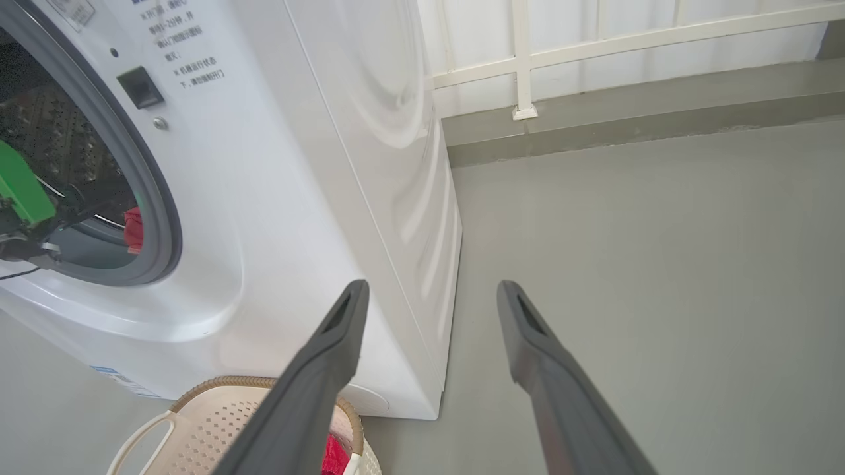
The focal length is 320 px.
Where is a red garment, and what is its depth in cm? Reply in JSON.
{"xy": [133, 231], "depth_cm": 34.1}
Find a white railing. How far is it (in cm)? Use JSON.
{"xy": [655, 35], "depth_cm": 77.6}
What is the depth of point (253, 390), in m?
0.411
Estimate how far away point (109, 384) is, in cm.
65.4
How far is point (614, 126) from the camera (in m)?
0.879
